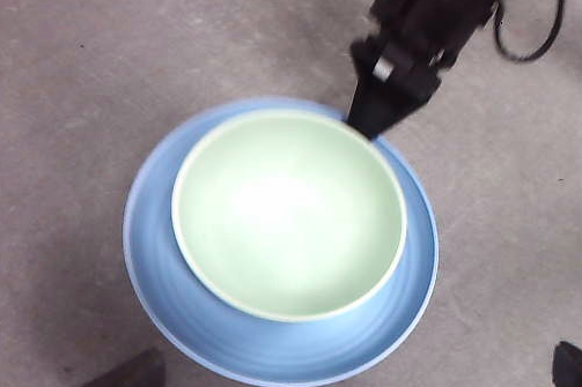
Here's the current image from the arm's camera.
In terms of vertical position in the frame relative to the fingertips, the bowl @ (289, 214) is further up.
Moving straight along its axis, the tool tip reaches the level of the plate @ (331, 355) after 16.9cm.
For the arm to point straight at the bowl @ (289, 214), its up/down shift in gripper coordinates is 4.1cm down.
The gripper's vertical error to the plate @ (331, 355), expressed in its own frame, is 11.0cm down.
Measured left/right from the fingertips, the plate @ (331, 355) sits 1.9cm left.
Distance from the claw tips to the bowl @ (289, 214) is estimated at 24.3cm.
